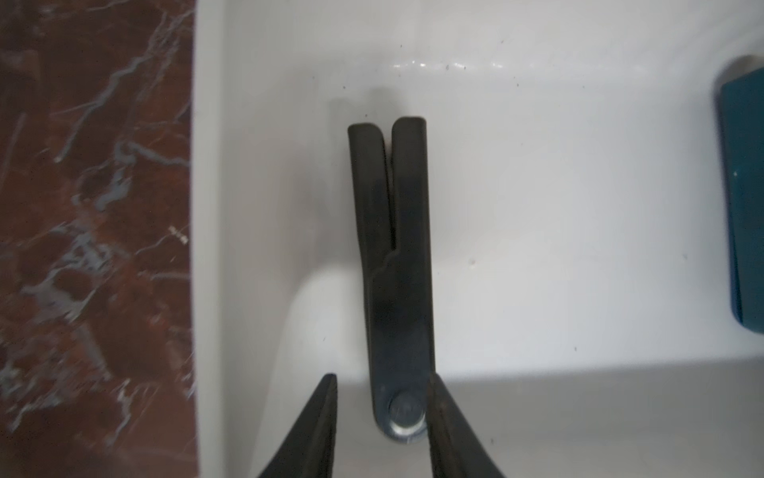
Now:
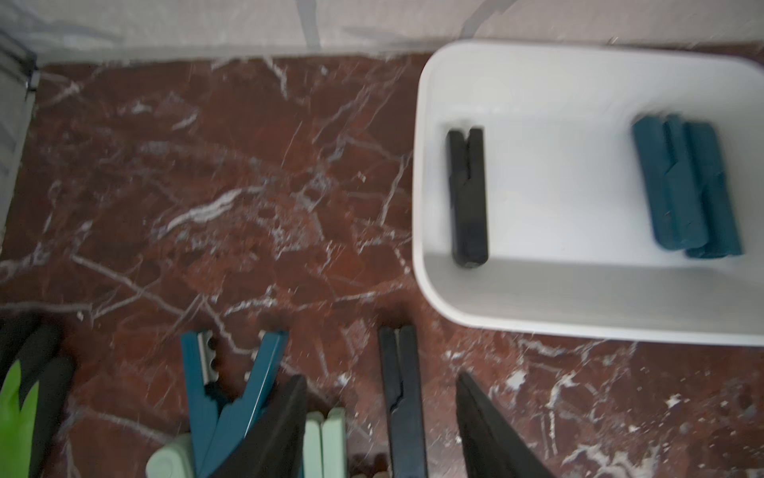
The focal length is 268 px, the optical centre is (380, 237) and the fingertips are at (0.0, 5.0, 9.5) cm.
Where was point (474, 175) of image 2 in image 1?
[401, 246]
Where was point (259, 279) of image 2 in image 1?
out of view
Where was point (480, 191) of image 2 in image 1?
[418, 270]
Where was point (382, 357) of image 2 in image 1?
out of view
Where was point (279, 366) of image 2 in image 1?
out of view
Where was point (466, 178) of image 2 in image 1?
[388, 252]
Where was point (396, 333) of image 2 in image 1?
out of view
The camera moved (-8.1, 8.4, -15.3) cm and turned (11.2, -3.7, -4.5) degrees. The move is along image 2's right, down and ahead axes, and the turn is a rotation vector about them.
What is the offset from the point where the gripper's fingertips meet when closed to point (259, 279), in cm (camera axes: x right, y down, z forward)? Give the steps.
Same point in image 1: out of view, so can't triangulate
Depth ≈ 28.5 cm
Right of the camera ≈ -12.9 cm
Down from the camera ≈ 4.1 cm
From the fingertips = (right, down, depth) - fingertips = (-12.9, 4.1, 28.5) - (0.0, 5.0, 9.5) = (-12.9, -0.9, 19.0) cm
Between the fingers? no
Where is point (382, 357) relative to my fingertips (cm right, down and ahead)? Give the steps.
Same point in image 1: out of view, so can't triangulate
Depth ≈ 24.9 cm
Right of the camera ≈ 0.2 cm
Down from the camera ≈ 10.4 cm
From the fingertips = (right, down, depth) - fingertips = (0.2, 10.4, 24.9) - (0.0, 5.0, 9.5) = (0.2, 5.4, 15.4) cm
Between the fingers? no
